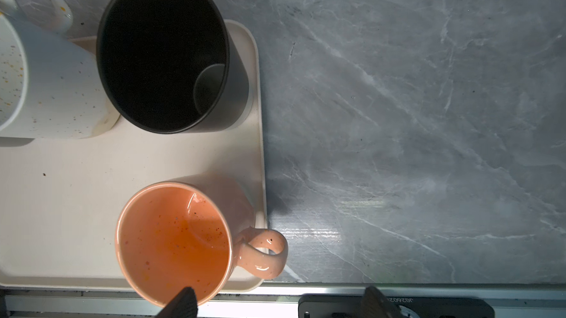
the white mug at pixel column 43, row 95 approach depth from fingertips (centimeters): 11
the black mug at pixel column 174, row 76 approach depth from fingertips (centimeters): 16
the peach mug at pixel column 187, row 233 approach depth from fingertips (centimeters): 12
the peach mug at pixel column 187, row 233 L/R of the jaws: left
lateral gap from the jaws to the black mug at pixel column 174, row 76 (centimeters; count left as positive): +9
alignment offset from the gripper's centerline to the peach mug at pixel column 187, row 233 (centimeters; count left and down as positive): +10, +7
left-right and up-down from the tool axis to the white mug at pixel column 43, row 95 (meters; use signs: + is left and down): +0.18, -0.07
